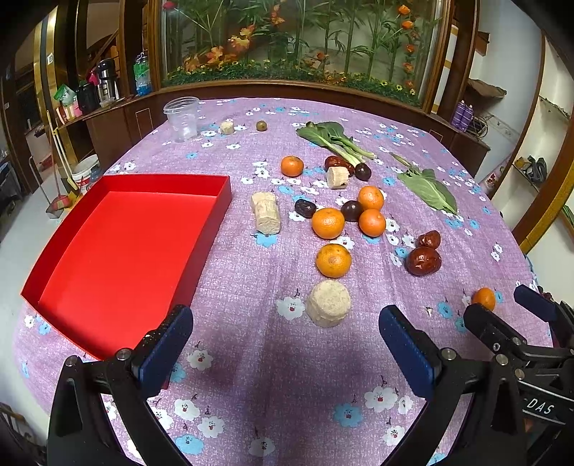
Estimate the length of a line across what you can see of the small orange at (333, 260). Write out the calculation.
True size: about 3.3 cm
Edge pixels: (316, 255), (350, 266)
Size in the image = sqrt((350 - 316)^2 + (266 - 255)^2) = 36 px
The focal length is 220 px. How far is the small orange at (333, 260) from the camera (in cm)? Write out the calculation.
Distance = focal length * true size / size in the image = 220 * 3.3 / 36 = 20.2 cm
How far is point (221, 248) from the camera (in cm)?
22.3
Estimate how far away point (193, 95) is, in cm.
106.7
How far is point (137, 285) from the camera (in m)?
0.183
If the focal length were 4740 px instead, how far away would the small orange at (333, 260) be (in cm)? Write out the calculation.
Distance = focal length * true size / size in the image = 4740 * 3.3 / 36 = 434.5 cm
